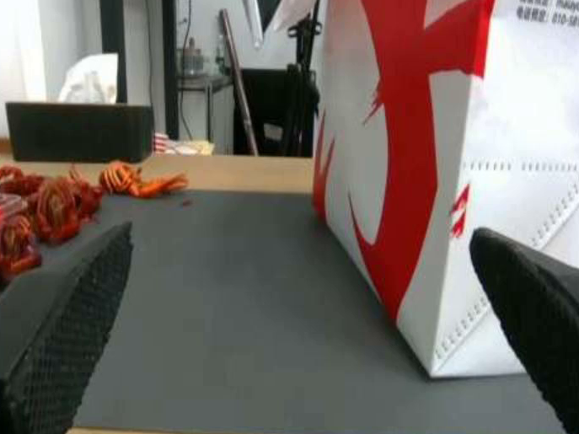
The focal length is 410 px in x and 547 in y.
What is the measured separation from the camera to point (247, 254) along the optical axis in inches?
15.33

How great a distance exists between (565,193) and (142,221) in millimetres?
393

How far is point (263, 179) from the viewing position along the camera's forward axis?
657 millimetres

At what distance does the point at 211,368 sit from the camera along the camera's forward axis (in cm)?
24.2

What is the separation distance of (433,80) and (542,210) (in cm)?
8.1

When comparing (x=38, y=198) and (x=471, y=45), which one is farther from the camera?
(x=38, y=198)

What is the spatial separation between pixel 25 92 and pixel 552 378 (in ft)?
2.938

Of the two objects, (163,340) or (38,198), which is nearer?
(163,340)

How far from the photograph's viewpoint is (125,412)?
0.685 ft

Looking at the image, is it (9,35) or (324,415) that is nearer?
(324,415)

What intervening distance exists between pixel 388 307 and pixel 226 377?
12.3 cm

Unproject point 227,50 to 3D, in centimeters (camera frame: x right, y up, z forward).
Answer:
(-39.9, 80.1, 260.8)

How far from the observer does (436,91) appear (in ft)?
0.760

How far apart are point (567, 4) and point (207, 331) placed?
24.7cm

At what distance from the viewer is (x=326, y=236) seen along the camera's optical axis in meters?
0.436

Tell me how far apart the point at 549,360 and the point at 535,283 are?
13mm

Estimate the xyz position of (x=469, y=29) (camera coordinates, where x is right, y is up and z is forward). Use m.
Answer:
(0.089, 0.070, 0.208)

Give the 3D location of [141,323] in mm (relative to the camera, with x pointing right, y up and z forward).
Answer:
(-105, -57, 283)

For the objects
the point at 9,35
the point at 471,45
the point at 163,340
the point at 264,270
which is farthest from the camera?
the point at 9,35

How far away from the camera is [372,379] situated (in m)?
0.240

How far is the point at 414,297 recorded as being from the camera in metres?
0.256

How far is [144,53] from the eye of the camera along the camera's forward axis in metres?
1.154

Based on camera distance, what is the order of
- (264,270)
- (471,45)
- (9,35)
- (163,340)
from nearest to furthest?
(471,45), (163,340), (264,270), (9,35)
